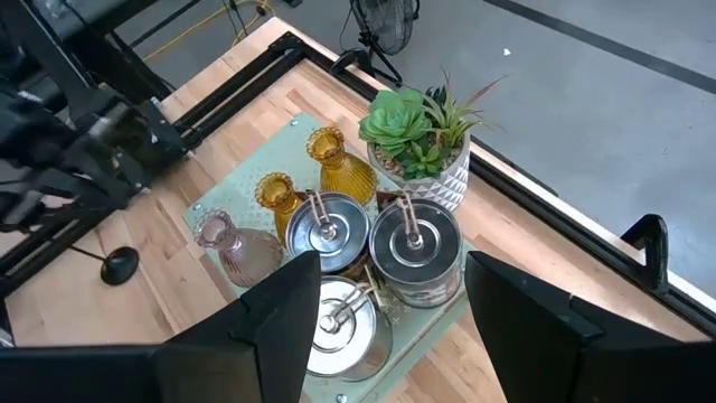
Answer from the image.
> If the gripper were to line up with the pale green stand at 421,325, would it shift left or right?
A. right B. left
A
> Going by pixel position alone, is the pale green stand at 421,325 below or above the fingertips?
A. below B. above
A
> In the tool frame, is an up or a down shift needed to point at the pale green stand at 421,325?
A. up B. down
B
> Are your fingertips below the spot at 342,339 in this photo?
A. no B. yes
A
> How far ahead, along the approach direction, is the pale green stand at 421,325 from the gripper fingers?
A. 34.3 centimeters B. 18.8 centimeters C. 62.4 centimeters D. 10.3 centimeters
B
